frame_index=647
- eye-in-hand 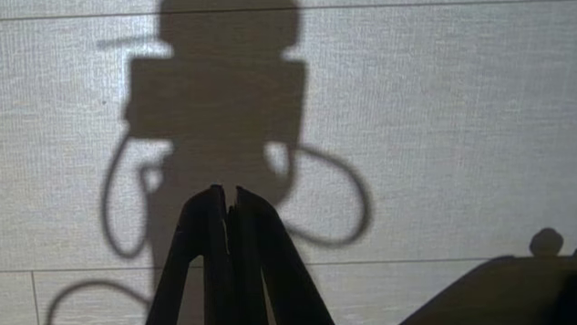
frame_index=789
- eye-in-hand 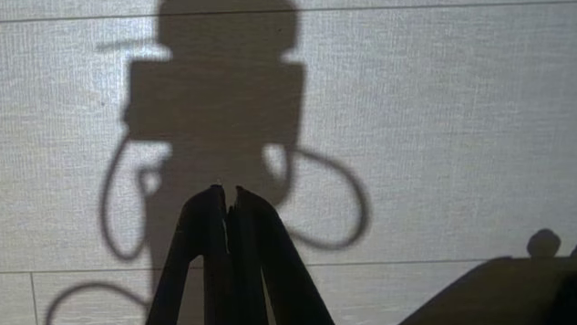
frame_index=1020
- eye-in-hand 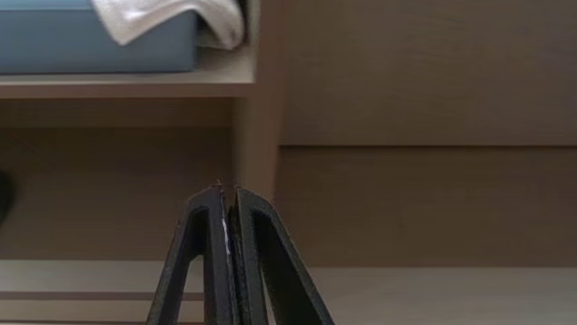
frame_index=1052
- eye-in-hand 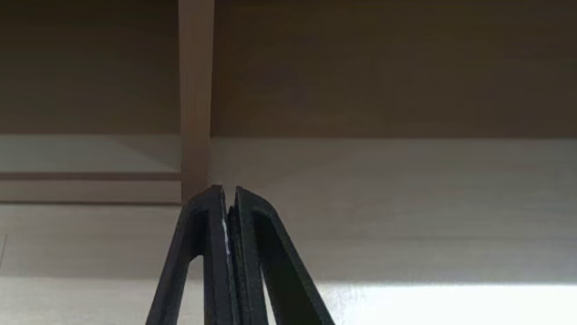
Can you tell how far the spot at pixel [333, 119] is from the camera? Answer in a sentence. Judging by eye, the spot at pixel [333, 119] is 100.5 cm from the camera.
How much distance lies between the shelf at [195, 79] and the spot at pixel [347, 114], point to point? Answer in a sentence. distance from the shelf at [195, 79] to the spot at pixel [347, 114] is roughly 37.7 cm
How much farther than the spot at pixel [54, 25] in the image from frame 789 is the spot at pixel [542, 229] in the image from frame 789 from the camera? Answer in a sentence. Depth-wise, the spot at pixel [542, 229] in the image from frame 789 exceeds the spot at pixel [54, 25] in the image from frame 789 by 9.3 cm.
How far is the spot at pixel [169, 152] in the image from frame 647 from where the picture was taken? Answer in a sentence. Judging by eye, the spot at pixel [169, 152] in the image from frame 647 is 45.0 cm from the camera.
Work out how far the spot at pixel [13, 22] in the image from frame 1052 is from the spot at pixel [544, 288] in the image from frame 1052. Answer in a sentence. The 3D distance between the spot at pixel [13, 22] in the image from frame 1052 and the spot at pixel [544, 288] in the image from frame 1052 comes to 91.6 cm.
